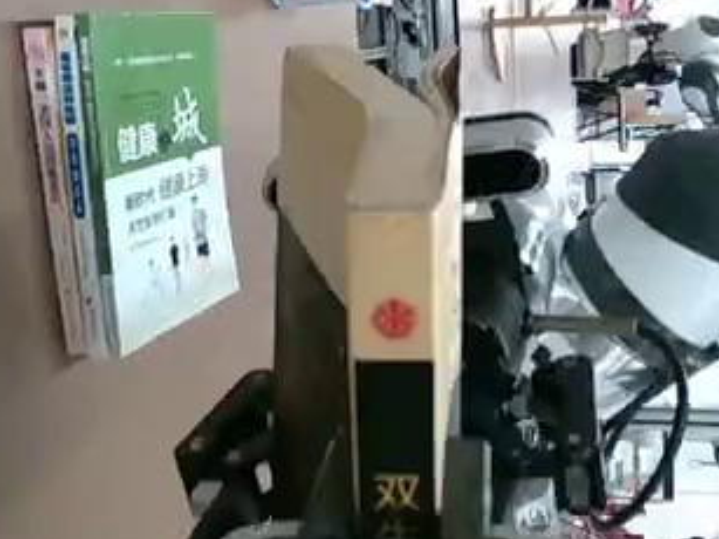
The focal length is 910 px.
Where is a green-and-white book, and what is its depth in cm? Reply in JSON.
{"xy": [167, 265], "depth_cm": 69.2}
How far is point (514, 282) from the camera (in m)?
0.398
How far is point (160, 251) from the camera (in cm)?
68.4
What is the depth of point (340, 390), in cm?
16.6
